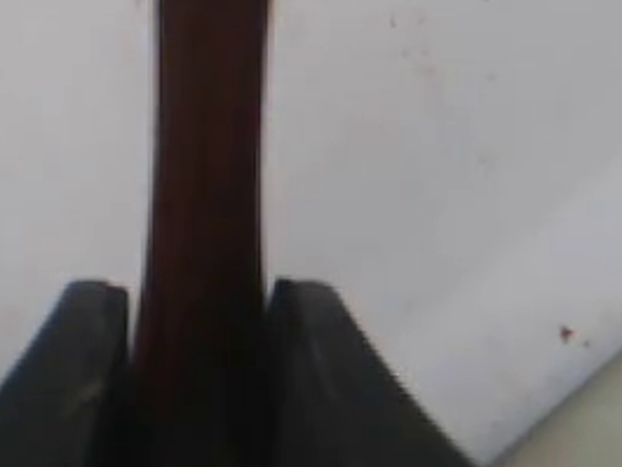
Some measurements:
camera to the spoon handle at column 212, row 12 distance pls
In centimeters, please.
Approximately 8.7 centimeters

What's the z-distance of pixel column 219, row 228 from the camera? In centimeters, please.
Approximately 9.9 centimeters

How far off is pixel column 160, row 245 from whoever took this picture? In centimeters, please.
Approximately 10.2 centimeters

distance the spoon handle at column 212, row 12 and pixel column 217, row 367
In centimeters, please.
Approximately 3.4 centimeters

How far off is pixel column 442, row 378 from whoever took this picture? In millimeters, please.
Approximately 180 millimeters

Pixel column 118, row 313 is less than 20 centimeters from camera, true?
Yep

